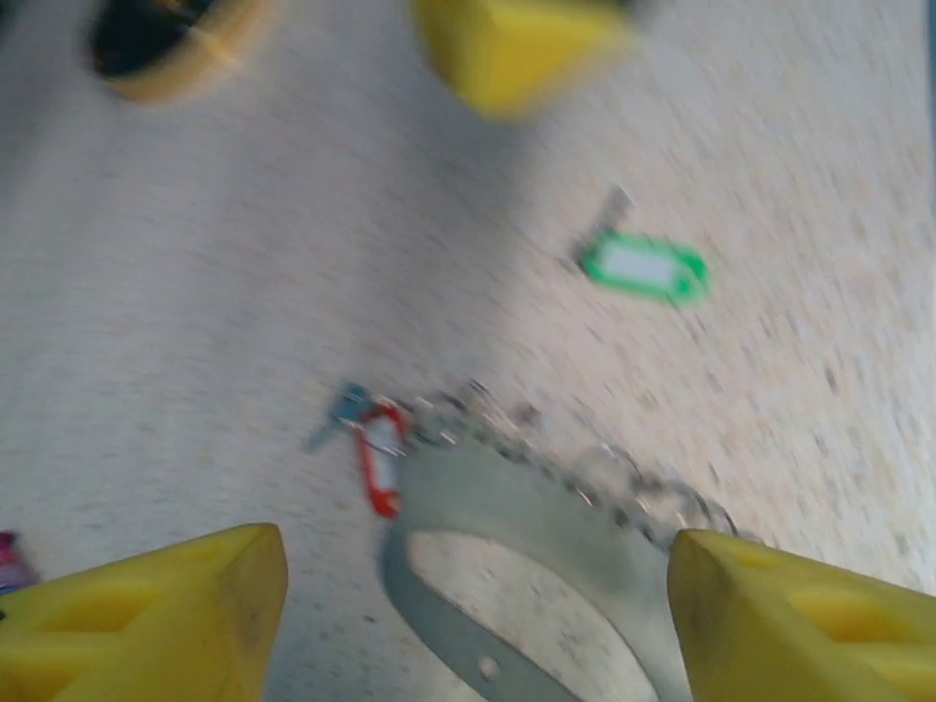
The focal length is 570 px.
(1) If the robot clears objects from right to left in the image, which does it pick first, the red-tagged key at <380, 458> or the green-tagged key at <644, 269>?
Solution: The green-tagged key.
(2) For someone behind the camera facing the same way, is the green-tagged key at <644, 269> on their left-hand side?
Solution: No.
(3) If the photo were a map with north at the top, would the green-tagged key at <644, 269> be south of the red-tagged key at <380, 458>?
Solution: No.
